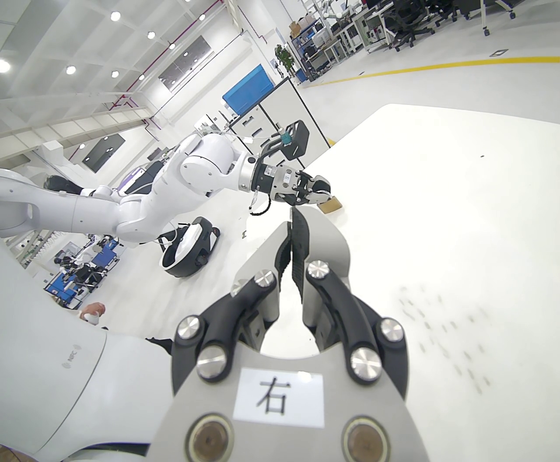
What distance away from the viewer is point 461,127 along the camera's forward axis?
37.6 cm

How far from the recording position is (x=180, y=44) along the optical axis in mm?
5330

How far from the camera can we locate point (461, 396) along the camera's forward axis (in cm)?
16.6

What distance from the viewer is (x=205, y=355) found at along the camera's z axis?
0.059 meters

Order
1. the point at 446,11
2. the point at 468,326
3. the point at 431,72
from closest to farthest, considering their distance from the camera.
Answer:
1. the point at 468,326
2. the point at 431,72
3. the point at 446,11

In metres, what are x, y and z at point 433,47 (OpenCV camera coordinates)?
(2.050, -2.432, 2.807)

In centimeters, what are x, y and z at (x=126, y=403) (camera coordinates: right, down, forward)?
(-26.5, 30.2, 30.4)

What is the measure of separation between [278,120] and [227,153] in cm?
190.1

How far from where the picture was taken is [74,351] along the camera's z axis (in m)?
0.296

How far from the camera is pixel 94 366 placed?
0.305 m

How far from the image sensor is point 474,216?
262 mm

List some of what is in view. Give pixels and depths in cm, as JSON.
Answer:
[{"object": "lock", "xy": [331, 204], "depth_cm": 44.1}]

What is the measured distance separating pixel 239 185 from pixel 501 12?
417.7 centimetres

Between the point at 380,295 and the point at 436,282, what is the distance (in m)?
0.066

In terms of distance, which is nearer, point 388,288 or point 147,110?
point 388,288

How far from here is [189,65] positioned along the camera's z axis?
18.389ft

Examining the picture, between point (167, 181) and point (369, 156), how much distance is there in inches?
17.75

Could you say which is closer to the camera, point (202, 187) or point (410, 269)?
point (410, 269)
